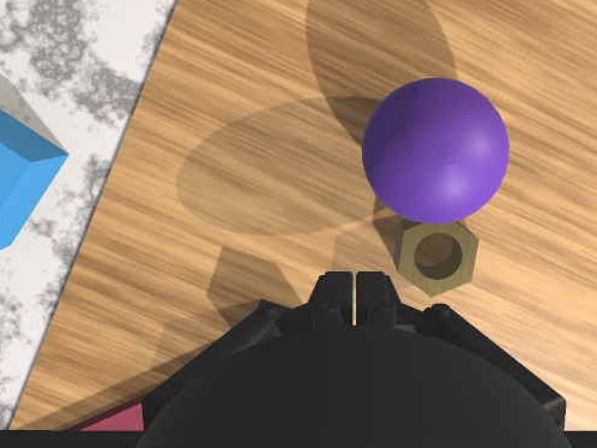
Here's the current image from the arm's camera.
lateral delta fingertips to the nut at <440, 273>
right 45 millimeters
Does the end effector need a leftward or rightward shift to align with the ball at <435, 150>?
right
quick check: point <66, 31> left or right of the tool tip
left
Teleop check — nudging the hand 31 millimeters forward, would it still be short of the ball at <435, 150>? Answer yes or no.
yes
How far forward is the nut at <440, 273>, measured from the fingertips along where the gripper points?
about 100 millimeters
